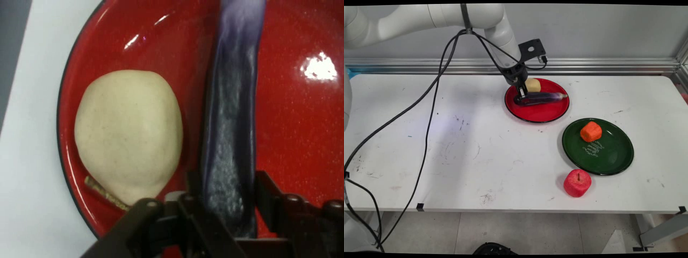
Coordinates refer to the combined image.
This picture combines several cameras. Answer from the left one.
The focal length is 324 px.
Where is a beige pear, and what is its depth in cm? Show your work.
Location: (129, 151)
Endpoints: (78, 150), (182, 126)
Size in the image = √((182 - 78)² + (150 - 126)²) = 107 px
True size ≈ 7.0 cm
Depth = focal length × true size / size in the image = 324 × 7.0 / 107 = 21.2 cm
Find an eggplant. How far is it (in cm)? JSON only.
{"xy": [231, 118], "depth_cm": 17.9}
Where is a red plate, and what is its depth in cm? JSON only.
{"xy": [301, 135], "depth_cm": 23.5}
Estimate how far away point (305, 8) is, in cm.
23.3
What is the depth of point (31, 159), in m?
0.267
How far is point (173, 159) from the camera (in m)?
0.208
